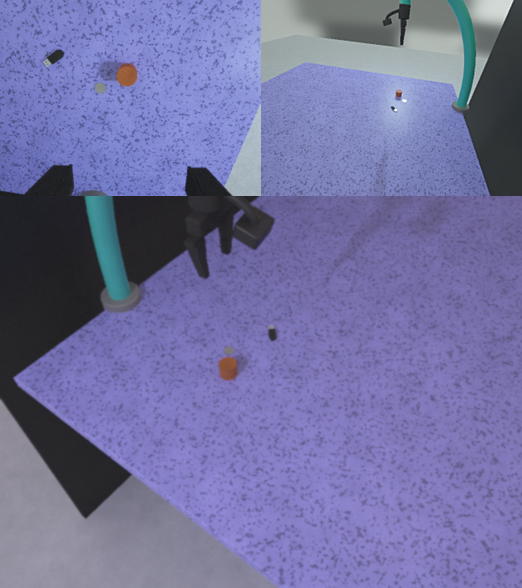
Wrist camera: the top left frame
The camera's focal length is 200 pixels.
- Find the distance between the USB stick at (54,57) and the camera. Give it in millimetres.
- The depth is 362 millimetres.
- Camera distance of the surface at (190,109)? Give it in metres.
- Depth: 0.396 metres.
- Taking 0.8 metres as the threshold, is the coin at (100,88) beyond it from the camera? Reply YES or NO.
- NO
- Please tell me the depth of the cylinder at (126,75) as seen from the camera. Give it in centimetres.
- Close to 34.5 centimetres.
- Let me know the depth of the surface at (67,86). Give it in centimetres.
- Approximately 38.9 centimetres.
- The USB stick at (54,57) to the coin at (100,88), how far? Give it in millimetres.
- About 101 millimetres.
